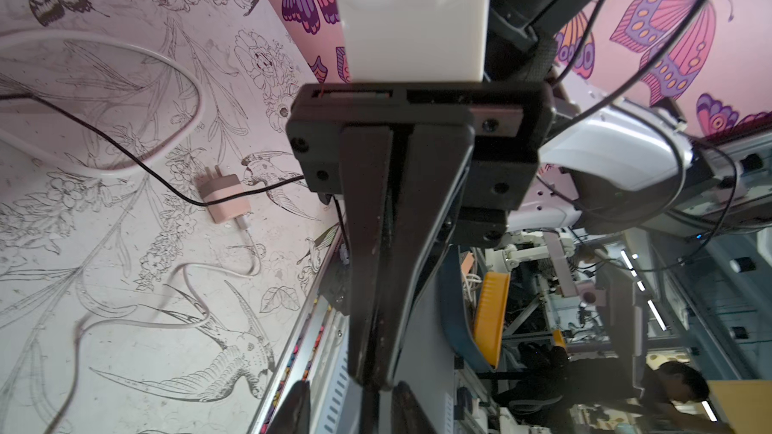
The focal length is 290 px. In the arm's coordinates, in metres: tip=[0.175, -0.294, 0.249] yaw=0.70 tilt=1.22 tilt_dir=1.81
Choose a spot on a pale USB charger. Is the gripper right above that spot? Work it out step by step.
Pale USB charger: at (222, 185)
Where the gripper would land: (118, 406)
Offset right in the image ≈ 0.021 m
Offset up in the image ≈ 0.205 m
Image right, in the arm's axes = (cos(yaw), sin(yaw)) = (cos(0.70), sin(0.70)) = (0.765, 0.644)
Image up, in the arm's axes = (-sin(yaw), cos(yaw)) = (-0.644, 0.765)
Move = offset right × image right + offset up × image up = 0.021 × (0.765, 0.644) + 0.205 × (-0.644, 0.765) = (-0.116, 0.170) m
Target = tip + move = (0.175, -0.294) + (-0.116, 0.170) = (0.059, -0.124) m
Length of the move = √((-0.116)² + 0.170²) = 0.206 m
Lined up (within 0.02 m)? 0.206 ≥ 0.02, so no
